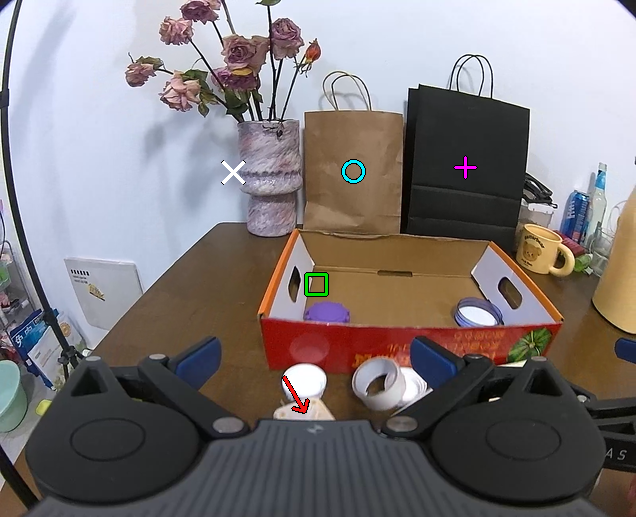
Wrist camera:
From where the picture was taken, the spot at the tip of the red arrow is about 8.3 inches away.
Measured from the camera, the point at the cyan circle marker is 22.6 inches away.
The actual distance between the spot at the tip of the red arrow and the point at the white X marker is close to 23.5 inches.
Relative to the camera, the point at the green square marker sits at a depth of 17.5 inches.
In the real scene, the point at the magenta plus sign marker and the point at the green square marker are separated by 14.3 inches, point to point.
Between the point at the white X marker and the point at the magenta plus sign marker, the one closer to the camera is the point at the magenta plus sign marker.
